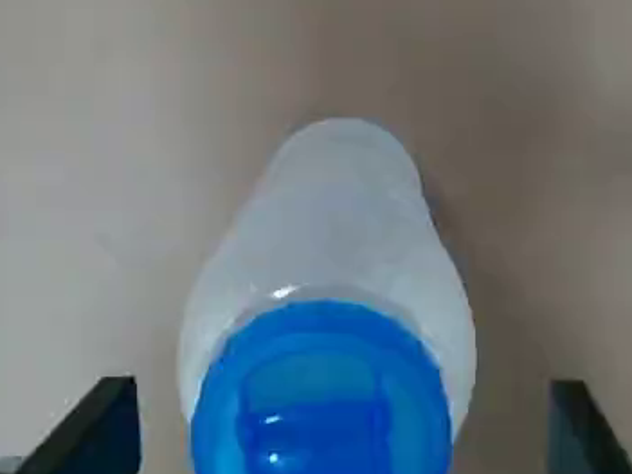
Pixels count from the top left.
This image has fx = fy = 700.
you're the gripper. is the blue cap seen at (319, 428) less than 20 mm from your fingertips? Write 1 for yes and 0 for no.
0
